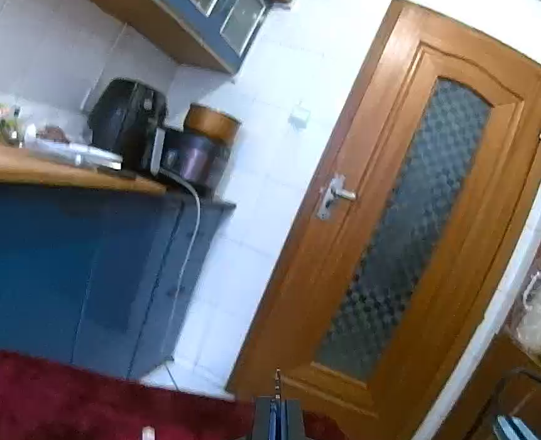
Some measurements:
- distance camera to the spot at <301, 376>: 1.49 m
- Euclidean the spot at <12, 166>–the spot at <46, 166>: 0.13 m
- the spot at <12, 166> distance from lens: 0.54 m
- the spot at <464, 102> z distance from camera: 1.39 m
- the spot at <426, 193> depth value: 1.42 m
- the spot at <127, 33> depth from viewpoint: 1.31 m
- the spot at <56, 194> camera depth: 0.70 m
- distance from the spot at <426, 193> to the spot at <464, 102>: 0.43 m
